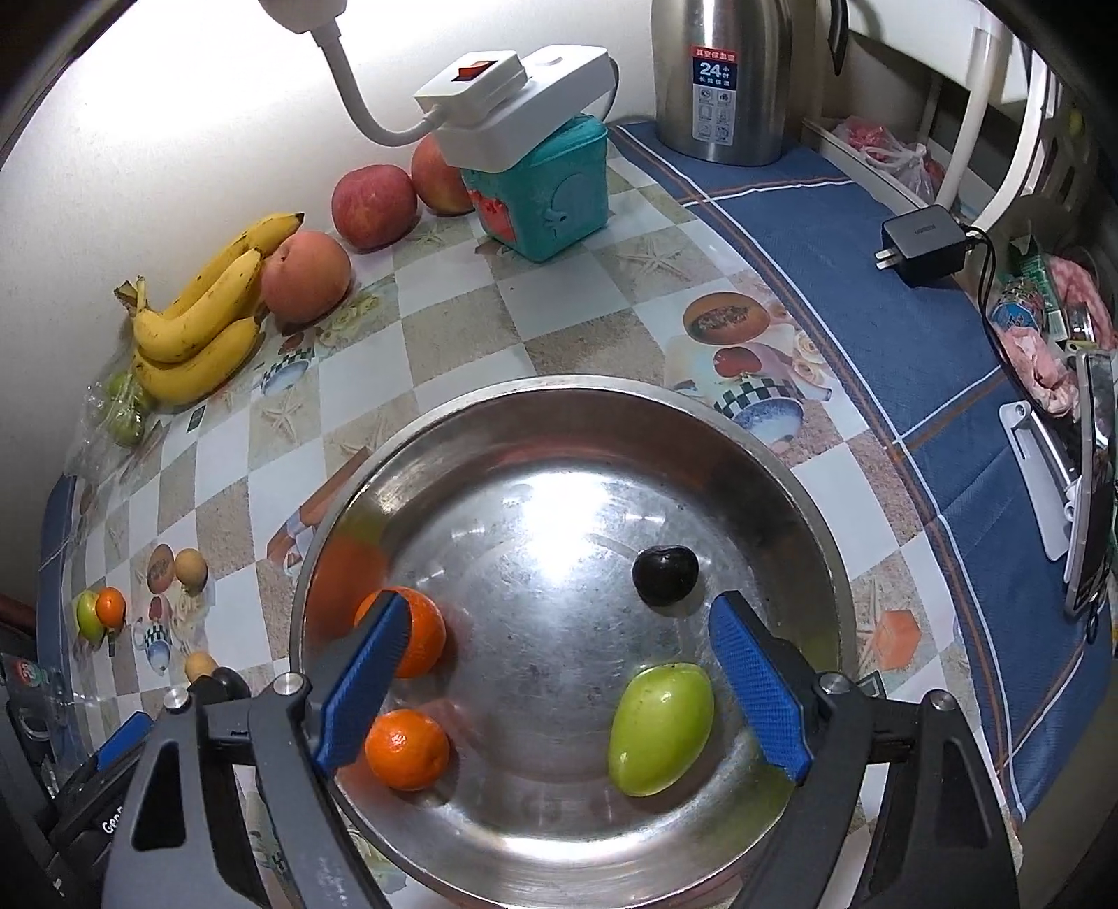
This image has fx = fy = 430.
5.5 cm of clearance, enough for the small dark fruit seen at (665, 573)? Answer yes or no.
yes
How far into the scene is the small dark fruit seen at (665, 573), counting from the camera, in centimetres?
15.8 cm
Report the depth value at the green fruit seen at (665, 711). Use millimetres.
127 mm
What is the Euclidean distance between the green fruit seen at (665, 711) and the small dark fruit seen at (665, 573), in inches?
2.1 in
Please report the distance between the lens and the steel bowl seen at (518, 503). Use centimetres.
19.9 cm
